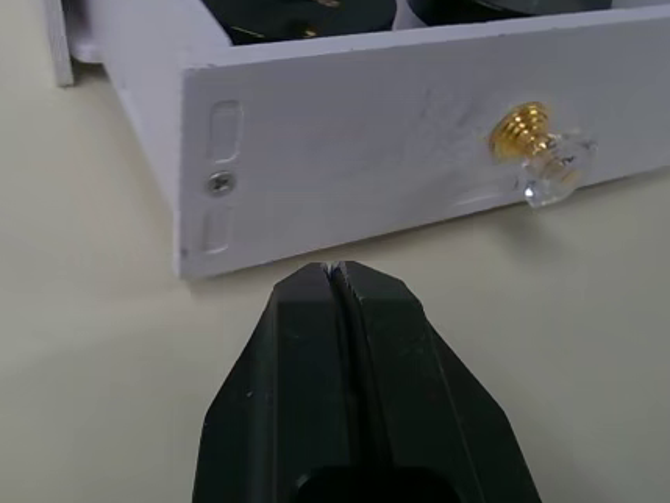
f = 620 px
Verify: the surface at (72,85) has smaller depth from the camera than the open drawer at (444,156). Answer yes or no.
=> no
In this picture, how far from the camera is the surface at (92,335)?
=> 12.6 cm
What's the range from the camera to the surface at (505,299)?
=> 15.2 cm
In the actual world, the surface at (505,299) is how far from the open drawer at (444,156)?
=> 4.0 cm
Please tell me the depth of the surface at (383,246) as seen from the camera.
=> 15.7 cm
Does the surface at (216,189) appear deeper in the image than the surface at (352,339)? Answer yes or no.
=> yes
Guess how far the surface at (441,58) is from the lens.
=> 11.3 cm
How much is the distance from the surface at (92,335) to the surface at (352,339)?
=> 7.5 cm
